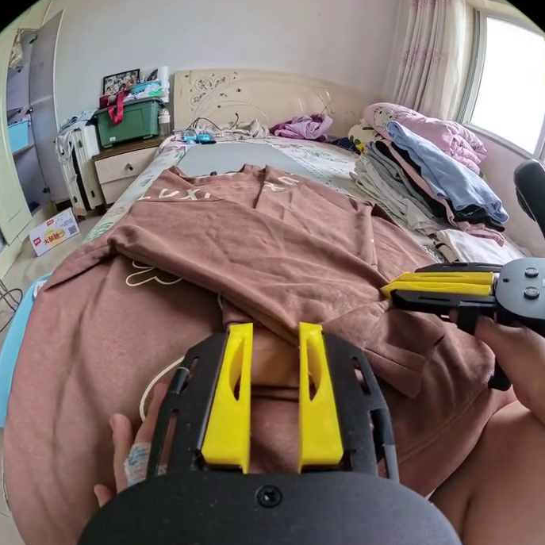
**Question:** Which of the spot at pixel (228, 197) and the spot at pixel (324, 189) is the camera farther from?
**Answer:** Looks like the spot at pixel (324, 189).

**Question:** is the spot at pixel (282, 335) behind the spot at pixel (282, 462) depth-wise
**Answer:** yes

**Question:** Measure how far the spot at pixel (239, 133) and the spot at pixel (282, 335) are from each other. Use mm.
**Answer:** Around 1600 millimetres.

